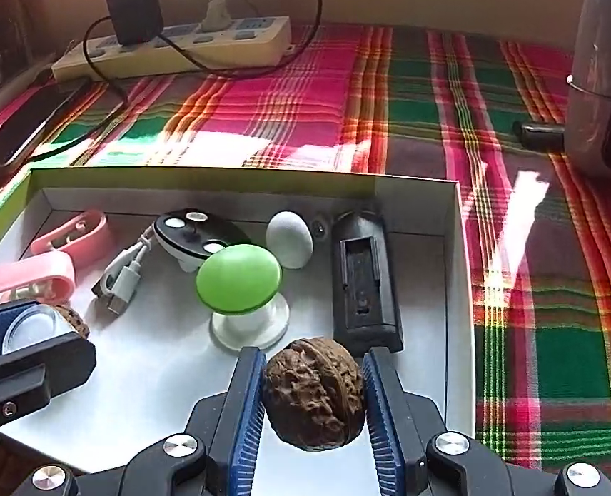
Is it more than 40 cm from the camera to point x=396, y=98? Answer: No.
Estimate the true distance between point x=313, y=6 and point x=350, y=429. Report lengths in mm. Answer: Around 454 mm.
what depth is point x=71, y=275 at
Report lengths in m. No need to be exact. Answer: Around 0.19 m.
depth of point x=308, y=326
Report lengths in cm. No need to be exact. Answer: Around 18 cm.
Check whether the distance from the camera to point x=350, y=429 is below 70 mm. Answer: No.
